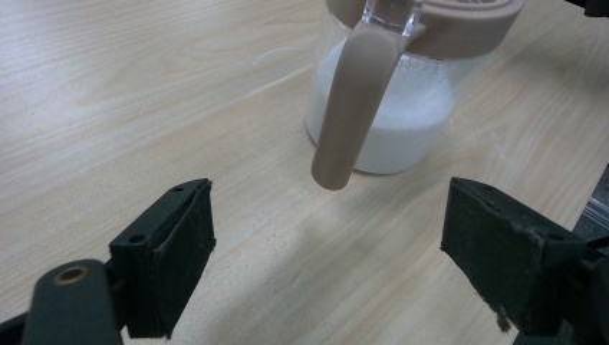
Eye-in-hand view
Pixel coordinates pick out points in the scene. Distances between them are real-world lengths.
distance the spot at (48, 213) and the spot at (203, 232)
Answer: roughly 4.0 in
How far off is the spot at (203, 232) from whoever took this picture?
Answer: roughly 3.5 in
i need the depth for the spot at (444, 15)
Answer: roughly 4.1 in
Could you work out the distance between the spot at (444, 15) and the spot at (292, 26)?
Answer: roughly 7.6 in
